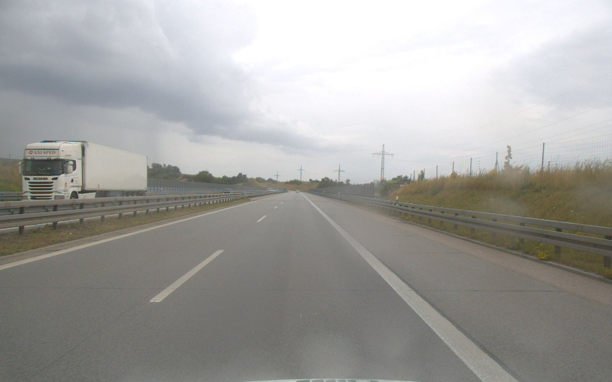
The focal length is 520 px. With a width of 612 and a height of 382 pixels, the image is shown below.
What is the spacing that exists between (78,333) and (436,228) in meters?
18.0

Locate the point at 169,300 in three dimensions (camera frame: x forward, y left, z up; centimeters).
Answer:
(718, 188, -144)

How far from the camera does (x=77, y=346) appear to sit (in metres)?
5.06

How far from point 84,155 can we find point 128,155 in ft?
26.0

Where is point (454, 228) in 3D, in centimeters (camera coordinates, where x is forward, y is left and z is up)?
(2028, -581, -140)

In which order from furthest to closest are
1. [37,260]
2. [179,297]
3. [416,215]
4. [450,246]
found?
1. [416,215]
2. [450,246]
3. [37,260]
4. [179,297]

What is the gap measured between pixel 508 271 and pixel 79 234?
1233 centimetres

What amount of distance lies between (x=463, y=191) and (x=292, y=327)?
2454cm

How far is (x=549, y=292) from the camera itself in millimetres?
7879

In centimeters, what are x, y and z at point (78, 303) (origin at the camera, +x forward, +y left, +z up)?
(698, 305, -145)

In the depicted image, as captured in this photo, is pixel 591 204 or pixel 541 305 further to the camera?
pixel 591 204

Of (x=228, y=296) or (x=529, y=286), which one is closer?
(x=228, y=296)

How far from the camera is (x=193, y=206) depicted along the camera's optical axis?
3684 cm

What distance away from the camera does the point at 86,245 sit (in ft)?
45.4

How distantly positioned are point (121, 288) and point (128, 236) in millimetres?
9173

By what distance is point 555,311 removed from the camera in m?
6.76

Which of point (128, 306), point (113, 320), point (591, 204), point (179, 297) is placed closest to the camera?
point (113, 320)

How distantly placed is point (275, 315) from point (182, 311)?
3.87 ft

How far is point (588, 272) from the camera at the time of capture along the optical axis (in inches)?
406

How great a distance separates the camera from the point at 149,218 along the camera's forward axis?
2474cm

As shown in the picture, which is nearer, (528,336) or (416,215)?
(528,336)

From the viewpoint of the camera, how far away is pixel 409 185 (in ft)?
166

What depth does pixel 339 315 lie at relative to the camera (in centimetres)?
639
